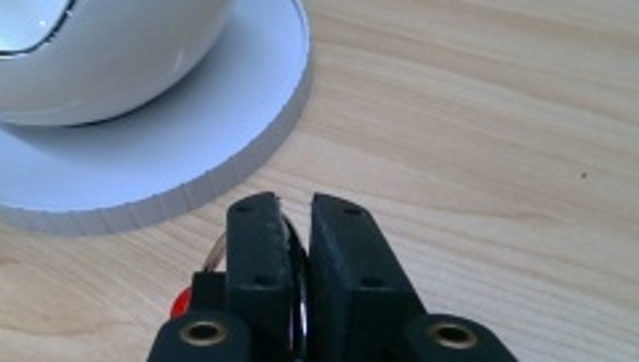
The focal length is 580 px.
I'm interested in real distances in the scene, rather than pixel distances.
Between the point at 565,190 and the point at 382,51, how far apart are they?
0.095 metres

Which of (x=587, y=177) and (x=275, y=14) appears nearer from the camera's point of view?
(x=587, y=177)

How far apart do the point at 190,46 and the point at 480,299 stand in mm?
123

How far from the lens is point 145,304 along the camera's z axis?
0.609 feet

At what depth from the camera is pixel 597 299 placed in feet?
0.609

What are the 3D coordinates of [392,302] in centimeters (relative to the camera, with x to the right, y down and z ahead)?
(0.9, 1.6, 7.7)

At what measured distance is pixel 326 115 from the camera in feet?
0.774

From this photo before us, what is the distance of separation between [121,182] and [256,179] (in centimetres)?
5.0

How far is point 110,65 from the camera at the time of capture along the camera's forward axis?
0.170 metres

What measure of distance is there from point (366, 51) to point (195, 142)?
0.091m

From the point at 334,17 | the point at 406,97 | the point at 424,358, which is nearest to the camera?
the point at 424,358

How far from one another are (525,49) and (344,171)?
9.8 centimetres

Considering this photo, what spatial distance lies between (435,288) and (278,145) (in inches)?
3.15

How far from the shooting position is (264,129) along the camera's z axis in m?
0.214

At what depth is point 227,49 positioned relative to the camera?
241 millimetres

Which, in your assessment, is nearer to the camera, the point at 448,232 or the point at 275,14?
the point at 448,232

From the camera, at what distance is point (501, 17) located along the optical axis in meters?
0.270

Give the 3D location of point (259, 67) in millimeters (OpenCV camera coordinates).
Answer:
(-24, -45, 234)

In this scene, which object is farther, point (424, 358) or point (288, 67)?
point (288, 67)

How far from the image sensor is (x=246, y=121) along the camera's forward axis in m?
0.216

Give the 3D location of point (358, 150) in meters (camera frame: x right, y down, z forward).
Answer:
(0.014, -0.011, 0.224)

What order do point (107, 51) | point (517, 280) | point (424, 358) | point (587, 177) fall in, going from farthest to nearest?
point (587, 177) → point (517, 280) → point (107, 51) → point (424, 358)

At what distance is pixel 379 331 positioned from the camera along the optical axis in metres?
0.077
